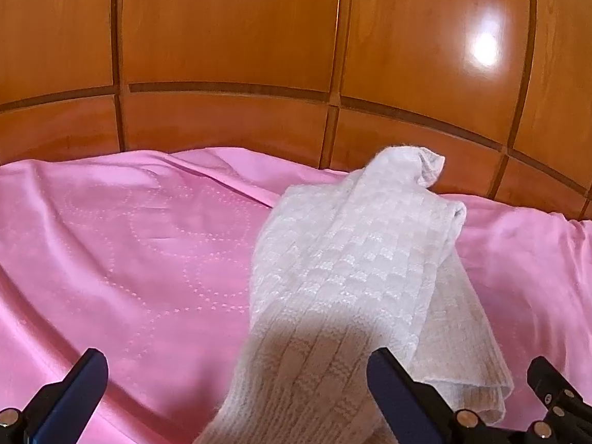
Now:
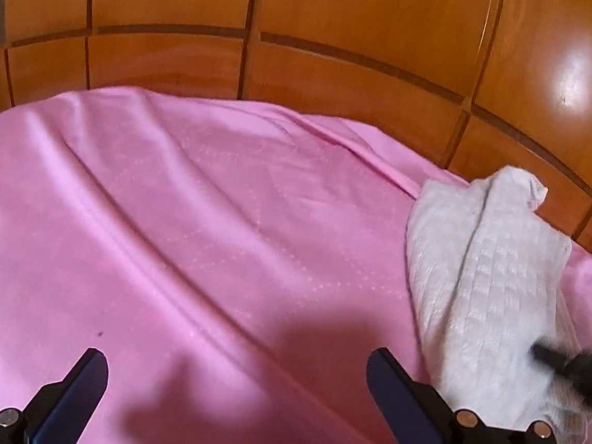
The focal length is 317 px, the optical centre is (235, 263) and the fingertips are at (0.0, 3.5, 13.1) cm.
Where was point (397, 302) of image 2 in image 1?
[237, 316]
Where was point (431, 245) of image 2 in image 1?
[268, 254]
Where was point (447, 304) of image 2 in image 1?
[264, 312]
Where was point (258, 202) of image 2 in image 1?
[114, 252]
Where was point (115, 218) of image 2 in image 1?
[5, 289]
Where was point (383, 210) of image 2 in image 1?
[235, 230]
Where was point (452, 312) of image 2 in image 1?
[265, 318]
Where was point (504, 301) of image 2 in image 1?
[340, 295]
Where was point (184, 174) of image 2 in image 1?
[57, 240]
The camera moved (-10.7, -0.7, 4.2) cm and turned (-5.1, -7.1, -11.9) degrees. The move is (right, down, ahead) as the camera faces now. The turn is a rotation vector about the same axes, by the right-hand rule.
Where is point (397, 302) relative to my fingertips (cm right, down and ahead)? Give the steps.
In image 1: (237, 316)
Lens distortion: too large to triangulate
Depth: about 23.7 cm
Right of the camera: about 13.3 cm
Down from the camera: about 3.2 cm
From the fingertips = (right, down, depth) - fingertips = (13.3, 3.2, 23.7) - (0.0, 3.5, 13.1) = (13.3, -0.3, 10.6) cm
Between the fingers? no
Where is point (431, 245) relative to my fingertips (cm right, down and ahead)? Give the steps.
In image 1: (268, 254)
Lens distortion: too large to triangulate
Depth: about 25.5 cm
Right of the camera: about 18.2 cm
Down from the camera: about -1.7 cm
From the fingertips = (right, down, depth) - fingertips = (18.2, -1.7, 25.5) - (0.0, 3.5, 13.1) = (18.2, -5.2, 12.4) cm
Between the fingers? no
